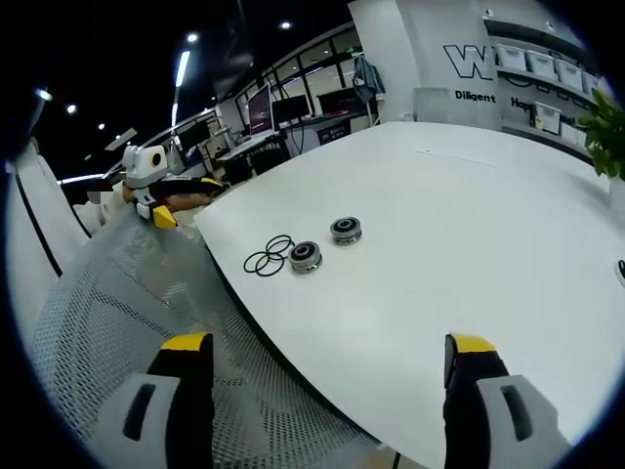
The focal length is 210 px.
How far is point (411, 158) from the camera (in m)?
0.48
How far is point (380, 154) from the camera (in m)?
0.56
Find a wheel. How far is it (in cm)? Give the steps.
Location: (305, 256)
Opposite edges: (290, 264), (319, 250)
Span in the image = √((319 − 290)² + (264 − 250)²) = 32 px
Real span ≈ 3.9 cm
Distance from the camera = focal length × real span / span in the image = 210 × 3.9 / 32 = 25.6 cm
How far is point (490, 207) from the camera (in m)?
0.25
